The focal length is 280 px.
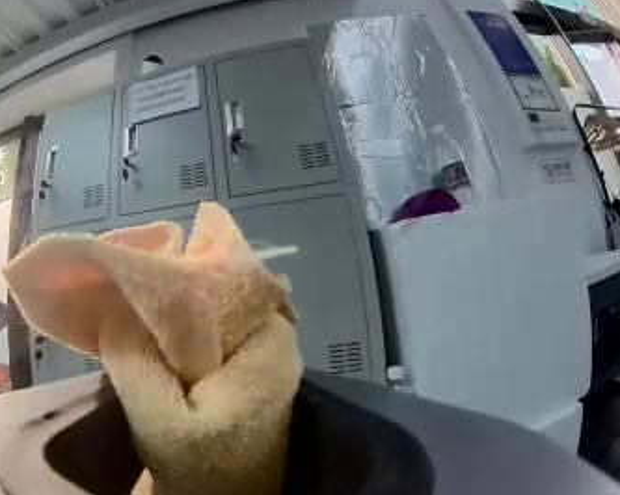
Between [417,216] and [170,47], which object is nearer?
[417,216]

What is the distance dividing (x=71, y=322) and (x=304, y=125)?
2.172ft

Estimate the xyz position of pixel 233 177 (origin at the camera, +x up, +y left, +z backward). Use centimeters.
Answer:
(15.8, 16.7, -60.7)

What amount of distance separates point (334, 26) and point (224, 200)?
675 millimetres

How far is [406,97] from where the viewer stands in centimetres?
74.7

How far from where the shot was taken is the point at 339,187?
0.628 meters

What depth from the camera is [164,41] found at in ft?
3.689

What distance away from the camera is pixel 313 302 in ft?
1.923

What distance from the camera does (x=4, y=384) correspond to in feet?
3.157

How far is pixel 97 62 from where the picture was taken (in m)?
1.059

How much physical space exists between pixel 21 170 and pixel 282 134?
69.74 inches

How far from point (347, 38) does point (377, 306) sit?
30.20 inches

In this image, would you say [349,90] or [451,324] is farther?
[349,90]

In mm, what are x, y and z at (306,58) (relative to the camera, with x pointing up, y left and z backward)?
(503, -17, -678)

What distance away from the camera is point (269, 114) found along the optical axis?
2.103ft

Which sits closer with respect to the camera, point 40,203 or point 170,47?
point 40,203

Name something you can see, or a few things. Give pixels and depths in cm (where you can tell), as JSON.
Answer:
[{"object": "cloth", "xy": [179, 350]}, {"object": "lockers", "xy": [179, 157], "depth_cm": 60.1}]

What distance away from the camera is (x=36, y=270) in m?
0.058
